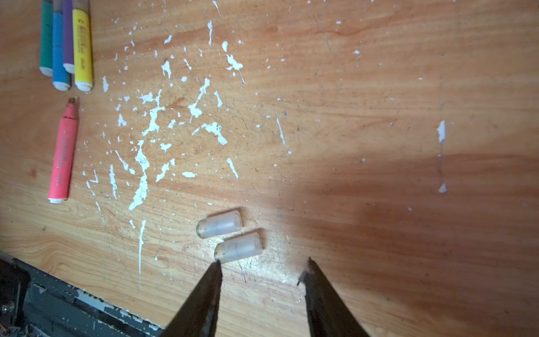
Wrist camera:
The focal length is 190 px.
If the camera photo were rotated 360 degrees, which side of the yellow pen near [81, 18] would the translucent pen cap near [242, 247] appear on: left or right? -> right
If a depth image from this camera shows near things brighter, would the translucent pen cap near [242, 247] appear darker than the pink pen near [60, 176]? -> no
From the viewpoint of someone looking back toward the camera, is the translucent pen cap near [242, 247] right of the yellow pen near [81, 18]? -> no
